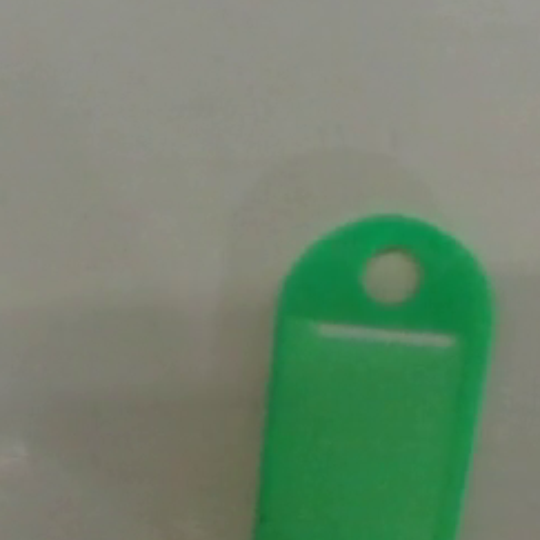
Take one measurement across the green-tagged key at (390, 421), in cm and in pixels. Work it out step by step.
Actual size ≈ 2.2 cm
Edge pixels: (266, 408), (474, 431)
Size in the image = √((474 − 266)² + (431 − 408)²) = 209 px
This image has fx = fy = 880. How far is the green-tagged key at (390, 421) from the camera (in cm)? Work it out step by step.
Depth = focal length × actual size ÷ size in the image = 880 × 2.2 ÷ 209 = 9.3 cm
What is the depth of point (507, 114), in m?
0.08
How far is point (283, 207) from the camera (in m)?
0.08
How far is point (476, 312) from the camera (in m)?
0.09
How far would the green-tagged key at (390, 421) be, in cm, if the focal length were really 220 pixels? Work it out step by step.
Depth = focal length × actual size ÷ size in the image = 220 × 2.2 ÷ 209 = 2.3 cm
